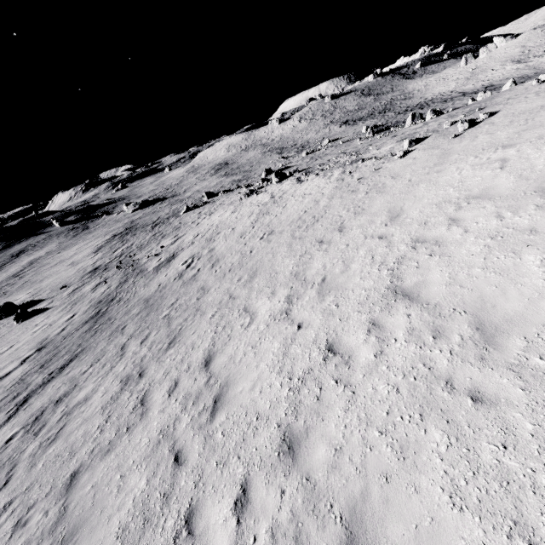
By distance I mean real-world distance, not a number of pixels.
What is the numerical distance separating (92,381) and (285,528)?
924cm

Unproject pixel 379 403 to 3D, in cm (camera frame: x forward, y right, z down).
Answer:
(483, 189, 232)

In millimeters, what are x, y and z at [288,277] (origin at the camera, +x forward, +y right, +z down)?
(10117, 585, 174)

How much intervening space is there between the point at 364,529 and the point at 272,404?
2.67 metres

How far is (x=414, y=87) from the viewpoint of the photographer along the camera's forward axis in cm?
7994

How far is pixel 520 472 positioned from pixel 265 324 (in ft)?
20.1

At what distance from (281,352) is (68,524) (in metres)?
5.77

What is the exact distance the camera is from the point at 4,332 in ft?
67.7

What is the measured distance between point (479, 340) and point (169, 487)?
21.5 ft

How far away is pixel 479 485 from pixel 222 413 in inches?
191

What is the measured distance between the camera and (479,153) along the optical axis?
992cm

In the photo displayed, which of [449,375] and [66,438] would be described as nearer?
[449,375]

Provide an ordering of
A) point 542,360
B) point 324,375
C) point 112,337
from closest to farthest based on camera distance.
point 542,360 → point 324,375 → point 112,337

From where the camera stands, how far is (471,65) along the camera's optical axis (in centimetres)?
6781

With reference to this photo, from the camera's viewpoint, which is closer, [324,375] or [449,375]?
[449,375]

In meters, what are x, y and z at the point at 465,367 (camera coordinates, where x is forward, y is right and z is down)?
(4.56, 3.23, 1.59)

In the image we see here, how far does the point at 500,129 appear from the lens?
35.2 feet

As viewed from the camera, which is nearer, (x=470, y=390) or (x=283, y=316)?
(x=470, y=390)

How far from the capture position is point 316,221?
43.3ft

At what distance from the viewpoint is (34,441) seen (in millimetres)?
8625

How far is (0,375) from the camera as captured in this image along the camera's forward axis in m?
13.8

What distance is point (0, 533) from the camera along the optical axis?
248 inches

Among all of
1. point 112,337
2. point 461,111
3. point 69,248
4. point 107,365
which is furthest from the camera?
point 69,248
